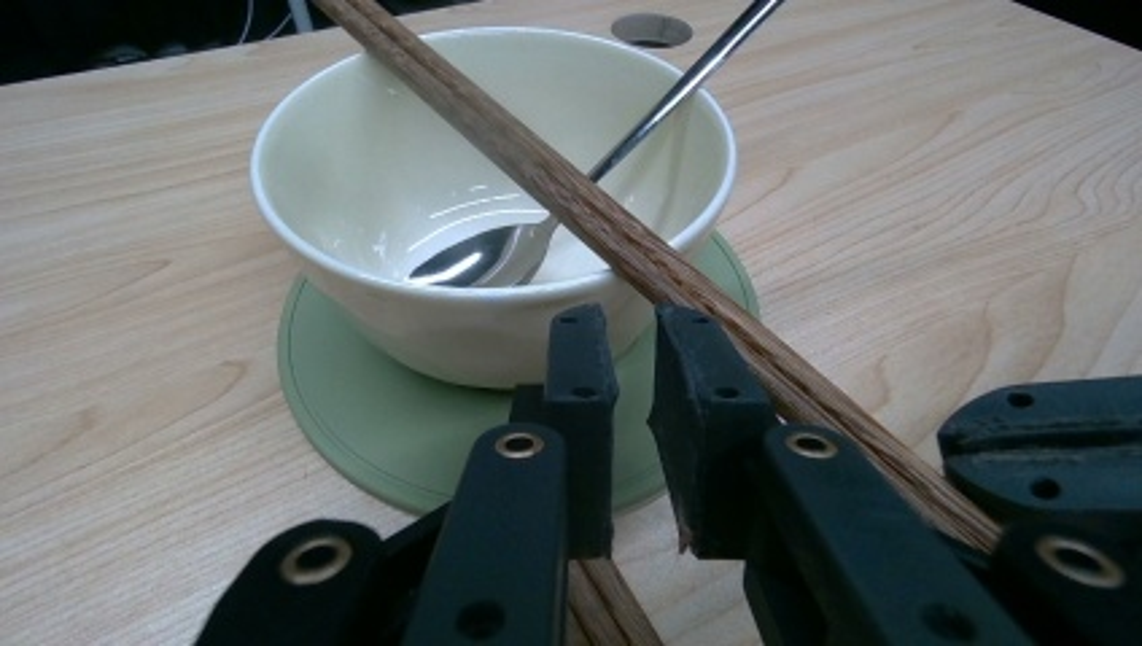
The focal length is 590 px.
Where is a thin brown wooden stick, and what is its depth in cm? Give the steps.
Pixel: (647, 262)
Edge pixels: (639, 292), (674, 251)
Size in the image = √((674 - 639)² + (292 - 251)²) = 54 px
Actual size ≈ 1.0 cm
Depth = focal length · actual size / size in the image = 590 · 1.0 / 54 = 10.9 cm
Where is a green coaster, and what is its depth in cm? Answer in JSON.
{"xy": [391, 423], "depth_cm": 16.7}
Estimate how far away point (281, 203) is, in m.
0.139
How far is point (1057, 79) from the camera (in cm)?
32.6
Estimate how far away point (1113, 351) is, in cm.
19.7
